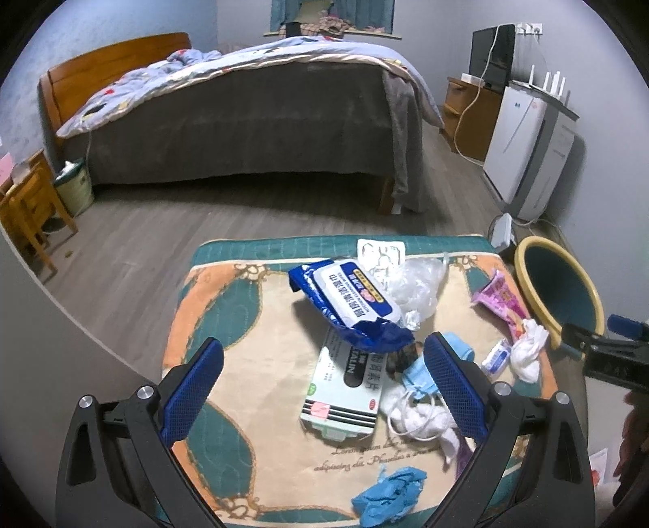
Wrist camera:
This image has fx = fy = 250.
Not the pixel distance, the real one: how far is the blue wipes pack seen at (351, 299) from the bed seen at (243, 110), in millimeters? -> Somewhere around 712 millimeters.
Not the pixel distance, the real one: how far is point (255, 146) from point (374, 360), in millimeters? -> Somewhere around 737 millimeters.
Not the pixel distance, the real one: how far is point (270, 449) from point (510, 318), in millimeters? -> Somewhere around 330 millimeters.
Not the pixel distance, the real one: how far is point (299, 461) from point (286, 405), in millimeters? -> Somewhere around 62 millimeters.
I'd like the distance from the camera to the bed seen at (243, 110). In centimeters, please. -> It's about 64.1 centimeters away.
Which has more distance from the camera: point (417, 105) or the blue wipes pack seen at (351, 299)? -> My answer is point (417, 105).
